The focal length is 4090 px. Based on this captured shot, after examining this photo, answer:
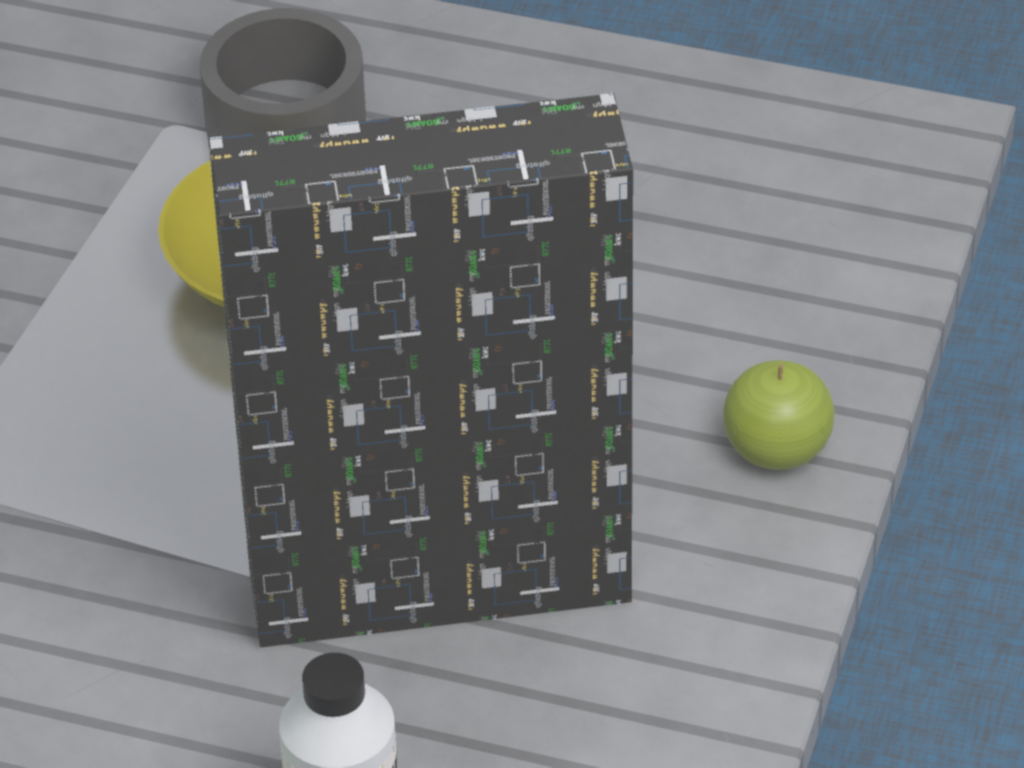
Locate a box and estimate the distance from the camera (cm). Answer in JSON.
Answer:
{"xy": [431, 365], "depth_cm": 200.2}

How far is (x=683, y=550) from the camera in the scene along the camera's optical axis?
217.5 cm

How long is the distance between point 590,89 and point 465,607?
42.9 cm

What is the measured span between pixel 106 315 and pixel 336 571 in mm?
286

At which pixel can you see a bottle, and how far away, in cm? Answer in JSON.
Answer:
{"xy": [337, 719], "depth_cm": 196.7}

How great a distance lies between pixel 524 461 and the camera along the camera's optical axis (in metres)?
2.060

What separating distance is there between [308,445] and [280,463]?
0.059 feet

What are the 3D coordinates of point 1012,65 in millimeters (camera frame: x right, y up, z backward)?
(416, 264, -3400)

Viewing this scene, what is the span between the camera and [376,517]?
6.802 ft

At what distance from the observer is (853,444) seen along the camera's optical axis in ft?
7.308

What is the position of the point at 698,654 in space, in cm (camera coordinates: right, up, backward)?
(9.7, -14.0, -212.3)

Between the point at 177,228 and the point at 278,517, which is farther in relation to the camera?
the point at 177,228

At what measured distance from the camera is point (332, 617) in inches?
83.53

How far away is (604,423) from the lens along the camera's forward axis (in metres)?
2.049

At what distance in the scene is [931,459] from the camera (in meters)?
3.084

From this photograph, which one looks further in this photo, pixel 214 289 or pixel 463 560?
pixel 214 289

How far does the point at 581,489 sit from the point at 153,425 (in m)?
0.287

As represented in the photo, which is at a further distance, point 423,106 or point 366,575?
point 423,106

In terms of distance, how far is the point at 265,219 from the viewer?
1918 mm
